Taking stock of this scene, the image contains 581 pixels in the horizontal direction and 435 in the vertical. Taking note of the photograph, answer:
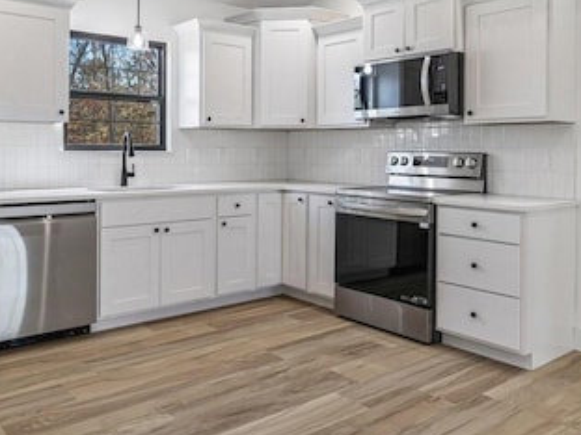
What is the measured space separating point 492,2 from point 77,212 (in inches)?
113

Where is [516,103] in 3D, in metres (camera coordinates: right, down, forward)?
(1.32, -0.69, 3.60)

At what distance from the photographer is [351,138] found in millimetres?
5040

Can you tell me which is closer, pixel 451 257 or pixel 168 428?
pixel 168 428

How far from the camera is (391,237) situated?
12.8 ft

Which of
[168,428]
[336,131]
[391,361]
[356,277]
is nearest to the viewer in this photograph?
[168,428]

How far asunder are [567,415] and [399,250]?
4.23 feet

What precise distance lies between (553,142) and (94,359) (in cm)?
306

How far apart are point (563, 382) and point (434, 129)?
1876 mm

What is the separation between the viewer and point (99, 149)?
433 cm

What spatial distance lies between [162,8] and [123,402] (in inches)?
126

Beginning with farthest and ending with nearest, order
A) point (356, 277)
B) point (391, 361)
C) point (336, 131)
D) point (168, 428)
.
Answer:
point (336, 131) > point (356, 277) > point (391, 361) > point (168, 428)

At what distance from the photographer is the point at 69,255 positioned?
3.51 metres

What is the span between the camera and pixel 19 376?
10.0 ft

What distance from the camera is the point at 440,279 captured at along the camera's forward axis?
372 cm

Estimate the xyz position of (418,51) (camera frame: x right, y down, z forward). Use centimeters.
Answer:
(83, -111, 389)

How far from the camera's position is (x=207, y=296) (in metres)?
4.30

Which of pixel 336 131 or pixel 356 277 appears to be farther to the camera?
pixel 336 131

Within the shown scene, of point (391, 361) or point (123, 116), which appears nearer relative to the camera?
point (391, 361)

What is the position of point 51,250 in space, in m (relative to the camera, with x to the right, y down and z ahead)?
(-1.44, 0.19, 3.42)

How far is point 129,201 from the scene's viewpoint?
3776mm

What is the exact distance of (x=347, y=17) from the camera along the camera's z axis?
4.90m

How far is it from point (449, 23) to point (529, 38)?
18.6 inches
